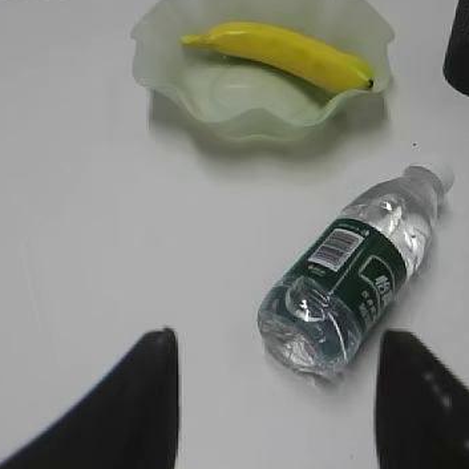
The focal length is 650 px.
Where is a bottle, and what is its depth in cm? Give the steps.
Position in the image: (319, 312)
Edges: (322, 233), (397, 288)
Span in pixels = √((397 − 322)² + (288 − 233)²) = 93 px
Real span ≈ 5.4 cm
Distance = focal length × real span / span in pixels = 650 × 5.4 / 93 = 37.7 cm
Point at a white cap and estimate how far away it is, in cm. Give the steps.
Position in the image: (435, 165)
Edges: (420, 159), (452, 183)
Span in pixels = √((452 − 420)² + (183 − 159)²) = 40 px
Real span ≈ 2.8 cm
Distance = focal length × real span / span in pixels = 650 × 2.8 / 40 = 45.5 cm
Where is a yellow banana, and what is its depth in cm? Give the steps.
Position in the image: (307, 59)
Edges: (276, 66), (287, 30)
Span in pixels = √((287 − 276)² + (66 − 30)²) = 38 px
Real span ≈ 3.2 cm
Distance = focal length × real span / span in pixels = 650 × 3.2 / 38 = 54.7 cm
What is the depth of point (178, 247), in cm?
45.1
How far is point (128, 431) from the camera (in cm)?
8.5
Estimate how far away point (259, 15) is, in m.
0.603
